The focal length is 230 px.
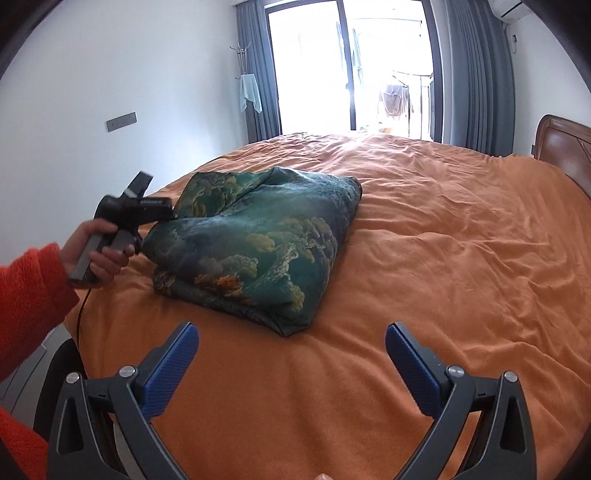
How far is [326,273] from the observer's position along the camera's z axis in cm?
24.9

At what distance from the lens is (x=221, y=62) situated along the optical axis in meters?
1.636

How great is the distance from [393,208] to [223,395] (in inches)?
16.64

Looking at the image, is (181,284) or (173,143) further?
(173,143)

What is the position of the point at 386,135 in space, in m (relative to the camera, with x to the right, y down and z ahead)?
(0.587, -0.726, 1.188)

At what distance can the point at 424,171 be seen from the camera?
0.648 m

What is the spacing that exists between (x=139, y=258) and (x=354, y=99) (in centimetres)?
257.6

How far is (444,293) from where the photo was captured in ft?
0.751

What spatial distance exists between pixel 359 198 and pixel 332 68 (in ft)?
8.011

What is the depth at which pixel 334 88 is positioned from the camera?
6.683ft

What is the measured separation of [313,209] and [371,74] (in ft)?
8.838

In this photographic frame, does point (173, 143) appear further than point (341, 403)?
Yes

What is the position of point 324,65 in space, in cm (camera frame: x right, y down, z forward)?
(38.1, -210.3, 189.6)

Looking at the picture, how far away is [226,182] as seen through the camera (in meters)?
0.387

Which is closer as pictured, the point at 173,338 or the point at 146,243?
the point at 173,338

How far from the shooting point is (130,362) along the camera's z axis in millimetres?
180

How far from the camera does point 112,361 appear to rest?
176 mm

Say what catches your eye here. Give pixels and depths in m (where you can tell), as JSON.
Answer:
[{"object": "orange-red sleeve", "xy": [29, 295]}, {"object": "wooden headboard", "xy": [569, 144]}, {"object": "folded garment", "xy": [258, 243], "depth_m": 0.242}, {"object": "bright glass door", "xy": [351, 66]}, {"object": "orange bedspread", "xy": [461, 266], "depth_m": 0.263}]
